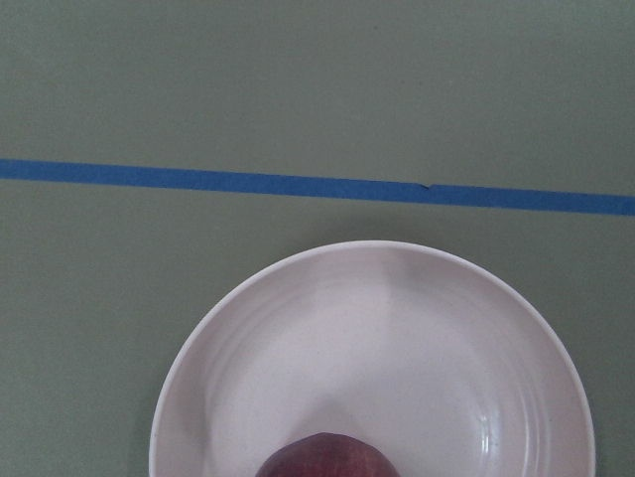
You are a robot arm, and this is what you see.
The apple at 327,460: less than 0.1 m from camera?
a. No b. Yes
a.
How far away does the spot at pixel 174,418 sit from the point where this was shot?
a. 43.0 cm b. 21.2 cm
b.
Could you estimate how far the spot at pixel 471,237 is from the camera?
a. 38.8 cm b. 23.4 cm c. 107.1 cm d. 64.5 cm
b.
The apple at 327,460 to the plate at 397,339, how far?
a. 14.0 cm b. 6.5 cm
b.
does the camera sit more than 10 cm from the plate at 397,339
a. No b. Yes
b.
